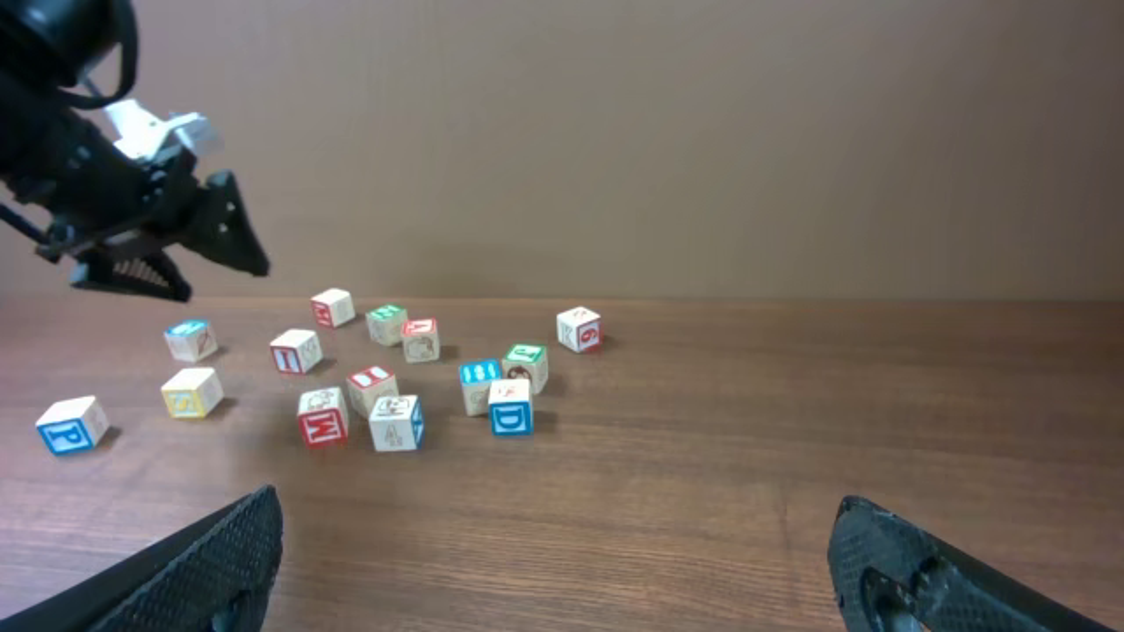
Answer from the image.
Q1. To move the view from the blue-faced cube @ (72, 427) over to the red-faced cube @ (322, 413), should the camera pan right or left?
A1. Right.

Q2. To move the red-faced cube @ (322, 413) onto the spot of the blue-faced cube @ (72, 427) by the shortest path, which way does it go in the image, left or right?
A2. Left.

